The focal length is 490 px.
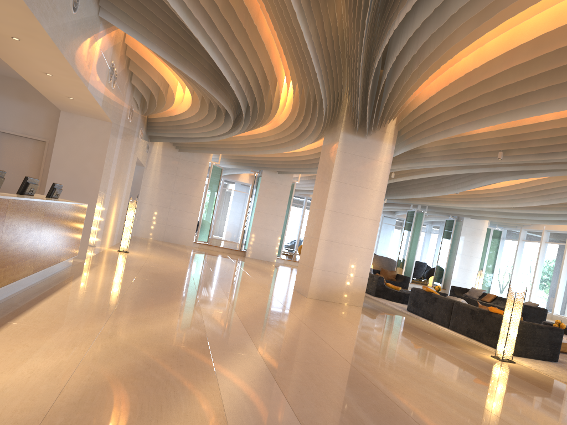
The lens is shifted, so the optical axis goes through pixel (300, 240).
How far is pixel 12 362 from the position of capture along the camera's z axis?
10.9 feet

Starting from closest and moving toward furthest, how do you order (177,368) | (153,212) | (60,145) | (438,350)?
1. (177,368)
2. (438,350)
3. (60,145)
4. (153,212)

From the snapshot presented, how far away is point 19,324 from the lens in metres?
4.20

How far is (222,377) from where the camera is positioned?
390cm

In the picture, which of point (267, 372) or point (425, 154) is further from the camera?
point (425, 154)

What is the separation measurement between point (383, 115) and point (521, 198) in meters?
7.31

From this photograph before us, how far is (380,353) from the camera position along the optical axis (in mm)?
6055

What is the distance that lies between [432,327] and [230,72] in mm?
5962

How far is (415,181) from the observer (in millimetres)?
17165

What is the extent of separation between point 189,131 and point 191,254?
3.74m

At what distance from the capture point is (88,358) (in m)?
3.68

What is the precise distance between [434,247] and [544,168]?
19.4 meters

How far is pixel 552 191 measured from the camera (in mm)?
13031

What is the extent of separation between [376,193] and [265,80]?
3273mm

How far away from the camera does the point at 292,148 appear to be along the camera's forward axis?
536 inches

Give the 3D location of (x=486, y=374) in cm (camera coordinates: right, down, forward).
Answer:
(230, 165, 605)

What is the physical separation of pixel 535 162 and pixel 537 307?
6.18 meters

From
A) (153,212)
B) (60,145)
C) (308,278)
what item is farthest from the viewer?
(153,212)

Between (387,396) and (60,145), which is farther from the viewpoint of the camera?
(60,145)

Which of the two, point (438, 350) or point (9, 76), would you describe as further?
point (9, 76)

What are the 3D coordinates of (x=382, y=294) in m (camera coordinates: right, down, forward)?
(2.22, 1.45, 13.31)

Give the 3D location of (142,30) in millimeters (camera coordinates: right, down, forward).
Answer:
(-2242, -2975, 6947)

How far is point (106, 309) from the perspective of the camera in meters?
5.45
